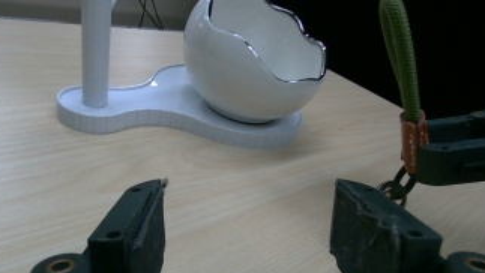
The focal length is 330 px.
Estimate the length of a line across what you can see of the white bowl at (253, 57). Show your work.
Actual size ≈ 13.3 cm
Edge pixels: (185, 61), (325, 61)
Size in the image = 325 - 185 = 140 px
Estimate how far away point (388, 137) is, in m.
0.420
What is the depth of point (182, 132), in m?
0.294
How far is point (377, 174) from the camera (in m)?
0.329
